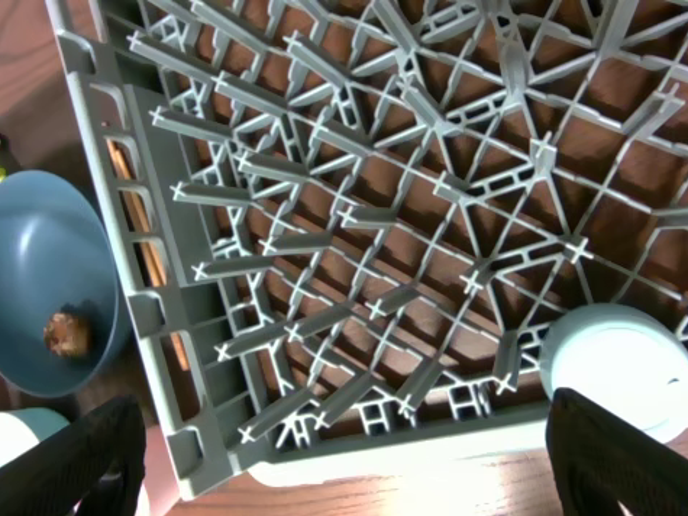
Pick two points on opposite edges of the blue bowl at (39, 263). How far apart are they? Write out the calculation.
Actual size ≈ 20.3 cm
Opposite edges: (12, 176), (68, 393)
Size in the image = sqrt((68 - 12)^2 + (393 - 176)^2) = 224 px
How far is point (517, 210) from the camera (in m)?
0.291
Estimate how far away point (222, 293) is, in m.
0.382
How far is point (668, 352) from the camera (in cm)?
19.6
